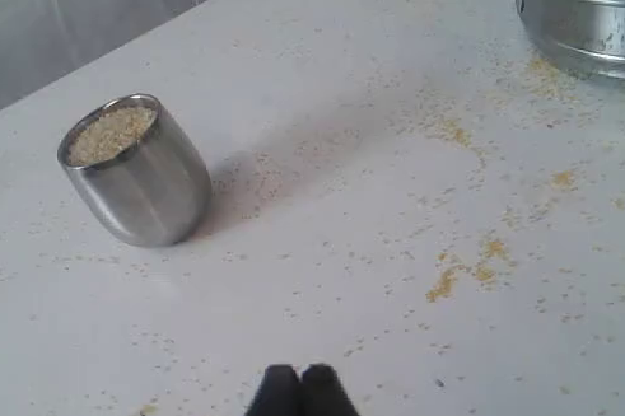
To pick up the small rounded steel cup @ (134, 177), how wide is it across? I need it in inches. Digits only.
2.7
